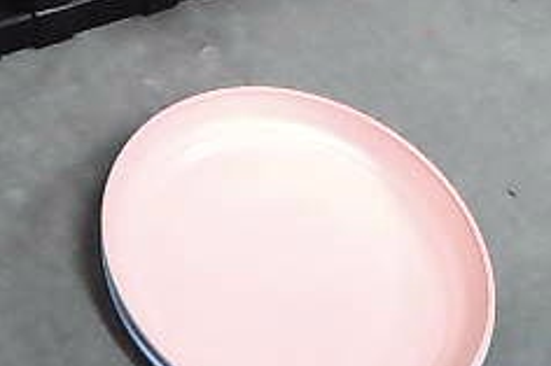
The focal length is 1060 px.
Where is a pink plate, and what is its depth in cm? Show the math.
Location: (293, 255)
Opposite edges: (103, 197), (490, 326)
Size in the image = sqrt((490 - 103)**2 + (326 - 197)**2) = 408 px
Physical size ~ 20.0 cm
Distance from the camera = focal length * physical size / size in the image = 1060 * 20.0 / 408 = 52.0 cm
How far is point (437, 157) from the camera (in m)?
0.635
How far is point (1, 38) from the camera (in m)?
0.567
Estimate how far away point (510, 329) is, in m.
0.566
